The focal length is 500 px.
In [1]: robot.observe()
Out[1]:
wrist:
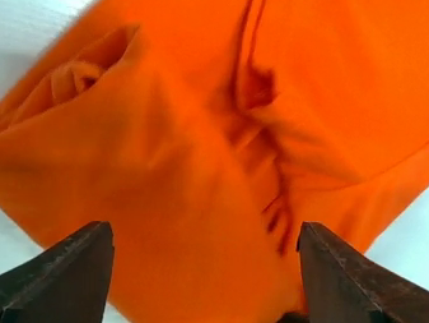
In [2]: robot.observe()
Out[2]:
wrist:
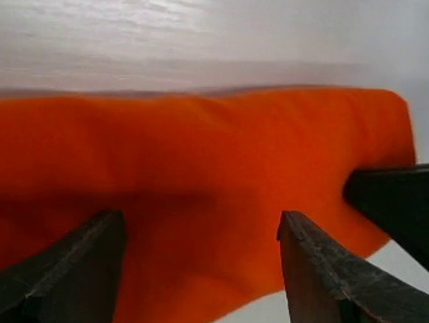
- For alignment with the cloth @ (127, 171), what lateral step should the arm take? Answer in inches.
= left: 0.9
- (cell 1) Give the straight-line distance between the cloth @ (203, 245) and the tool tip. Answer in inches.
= 2.5
